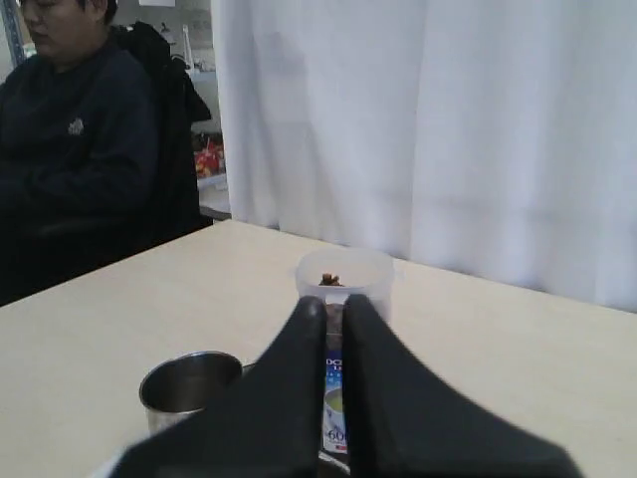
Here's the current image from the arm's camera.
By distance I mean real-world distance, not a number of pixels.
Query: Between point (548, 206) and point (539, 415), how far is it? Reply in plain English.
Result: Close to 30.9 centimeters.
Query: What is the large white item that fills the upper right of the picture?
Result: It is a white curtain.
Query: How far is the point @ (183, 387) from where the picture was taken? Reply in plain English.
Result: The depth is 45.7 centimeters.
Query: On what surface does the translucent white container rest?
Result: On the light-coloured table.
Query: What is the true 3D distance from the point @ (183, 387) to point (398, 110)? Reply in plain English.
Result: Estimated: 53.0 centimeters.
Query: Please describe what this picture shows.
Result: The picture shows a dark gripper in front of a light-coloured table holding a metal cup, a translucent container and a labelled item, with a white curtain behind and a person in dark clothing at the left.
